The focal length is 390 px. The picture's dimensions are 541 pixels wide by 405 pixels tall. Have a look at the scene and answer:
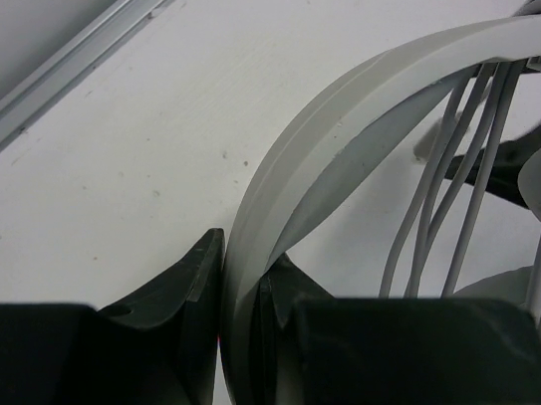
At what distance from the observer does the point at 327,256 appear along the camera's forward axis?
44.9 centimetres

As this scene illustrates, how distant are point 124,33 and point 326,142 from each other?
47.0 cm

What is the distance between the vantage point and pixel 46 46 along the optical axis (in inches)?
18.10

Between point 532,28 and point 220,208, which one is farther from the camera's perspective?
point 220,208

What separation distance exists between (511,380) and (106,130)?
47.0 centimetres

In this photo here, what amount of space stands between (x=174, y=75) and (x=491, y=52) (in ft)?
1.368

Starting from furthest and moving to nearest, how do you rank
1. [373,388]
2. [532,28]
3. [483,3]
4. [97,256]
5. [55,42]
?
[483,3] → [55,42] → [97,256] → [532,28] → [373,388]

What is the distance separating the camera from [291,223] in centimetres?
10.3

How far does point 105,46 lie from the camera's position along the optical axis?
1.528 ft

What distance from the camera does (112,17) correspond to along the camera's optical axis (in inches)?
18.68

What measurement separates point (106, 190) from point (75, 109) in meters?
0.103

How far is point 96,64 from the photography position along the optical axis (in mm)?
465

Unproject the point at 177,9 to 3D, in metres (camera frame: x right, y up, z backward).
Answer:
(-0.113, 0.236, -0.465)

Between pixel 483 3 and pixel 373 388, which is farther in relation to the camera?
pixel 483 3

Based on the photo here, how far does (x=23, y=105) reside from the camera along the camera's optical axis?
1.476 ft

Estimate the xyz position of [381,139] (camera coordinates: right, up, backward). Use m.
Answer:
(0.030, 0.017, -0.107)

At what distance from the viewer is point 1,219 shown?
16.50 inches

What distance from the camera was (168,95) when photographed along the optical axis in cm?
45.2

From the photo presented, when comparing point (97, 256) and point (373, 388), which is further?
point (97, 256)

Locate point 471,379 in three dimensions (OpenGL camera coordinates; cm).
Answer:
(1.6, -1.4, -3.1)

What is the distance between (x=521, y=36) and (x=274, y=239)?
74 mm

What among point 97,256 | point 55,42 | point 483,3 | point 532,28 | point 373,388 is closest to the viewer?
point 373,388

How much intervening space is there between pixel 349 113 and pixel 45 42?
1.638 ft
